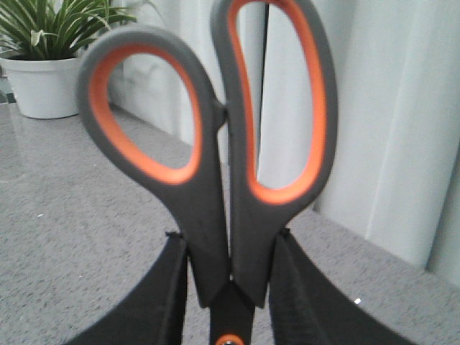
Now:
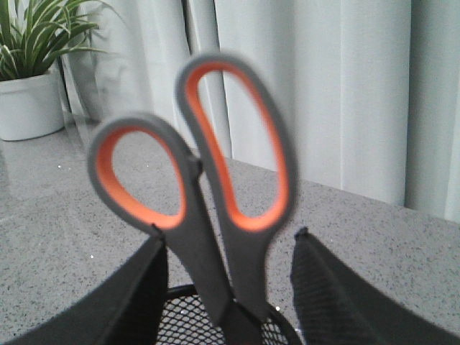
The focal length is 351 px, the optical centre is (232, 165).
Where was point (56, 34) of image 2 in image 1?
[88, 20]
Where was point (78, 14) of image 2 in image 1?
[117, 5]
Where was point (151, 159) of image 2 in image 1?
[175, 167]
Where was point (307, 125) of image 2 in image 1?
[340, 168]
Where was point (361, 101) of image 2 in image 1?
[403, 166]
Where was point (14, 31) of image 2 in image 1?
[48, 10]
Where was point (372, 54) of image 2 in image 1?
[424, 126]
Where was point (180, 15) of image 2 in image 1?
hidden
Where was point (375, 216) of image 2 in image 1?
[398, 278]
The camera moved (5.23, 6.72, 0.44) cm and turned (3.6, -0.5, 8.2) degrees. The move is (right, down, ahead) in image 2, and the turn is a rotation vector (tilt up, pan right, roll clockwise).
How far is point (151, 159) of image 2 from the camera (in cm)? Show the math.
Match in image 1: (175, 167)
Lens distortion: small
With the camera's turn undone = (175, 167) rotated by (-3.6, 0.5, -8.2) degrees = (180, 197)
Shift in y = 197 - 159 = 38 px
Pixels from centre = 197 - 165 = 32 px
Depth = (focal length · move down - pixels from centre · move ahead) / shift = (351 · 6.72 - 32 · 0.44) / 38 = (2358.72 - 14.08) / 38 = 2344.64 / 38 = 61.7 cm
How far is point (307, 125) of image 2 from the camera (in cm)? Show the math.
Match in image 1: (340, 168)
Lens distortion: small
With the camera's turn undone = (340, 168) rotated by (-3.6, 0.5, -8.2) degrees = (344, 174)
Shift in y = 174 - 125 = 49 px
Pixels from centre = 174 - 165 = 9 px
Depth = (focal length · move down - pixels from centre · move ahead) / shift = (351 · 6.72 - 9 · 0.44) / 49 = (2358.72 - 3.96) / 49 = 2354.76 / 49 = 48.1 cm
